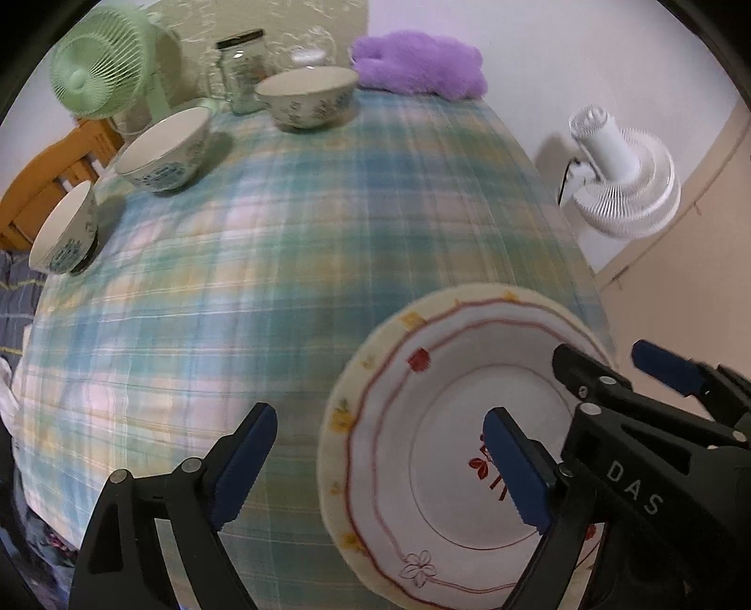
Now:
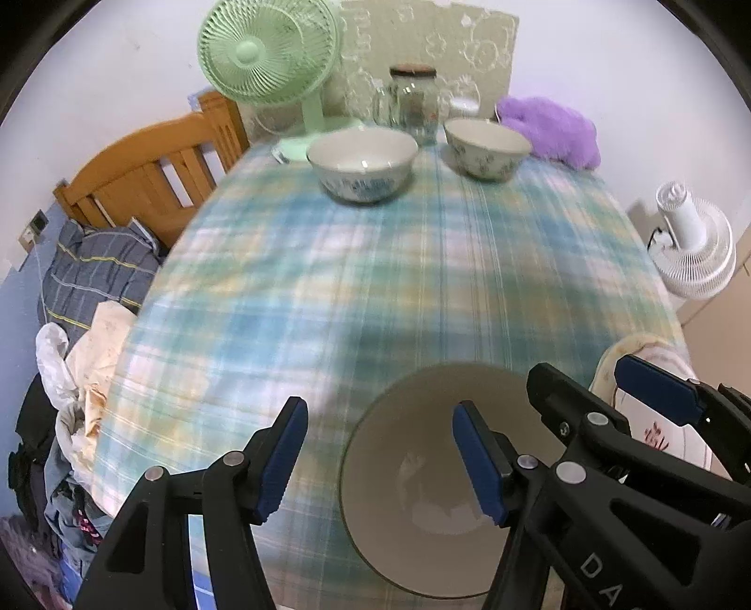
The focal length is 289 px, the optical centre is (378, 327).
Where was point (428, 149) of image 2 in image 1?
[263, 112]
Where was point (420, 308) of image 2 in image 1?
[185, 293]
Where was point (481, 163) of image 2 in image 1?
[288, 112]
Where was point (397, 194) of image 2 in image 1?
[204, 172]
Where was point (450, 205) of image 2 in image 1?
[253, 169]
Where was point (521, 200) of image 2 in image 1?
[348, 142]
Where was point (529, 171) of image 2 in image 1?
[379, 109]
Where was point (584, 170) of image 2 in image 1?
[464, 100]
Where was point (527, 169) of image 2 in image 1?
[377, 107]
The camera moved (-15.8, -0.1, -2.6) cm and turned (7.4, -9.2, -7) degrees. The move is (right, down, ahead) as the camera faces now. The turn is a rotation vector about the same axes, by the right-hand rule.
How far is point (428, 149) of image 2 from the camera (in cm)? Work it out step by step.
Same point in image 1: (263, 112)
Lens distortion: too large to triangulate
Depth by eye ~ 40.1 cm
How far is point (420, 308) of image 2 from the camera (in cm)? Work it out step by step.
Same point in image 1: (185, 293)
Lens distortion: too large to triangulate
Depth by eye ~ 25.0 cm
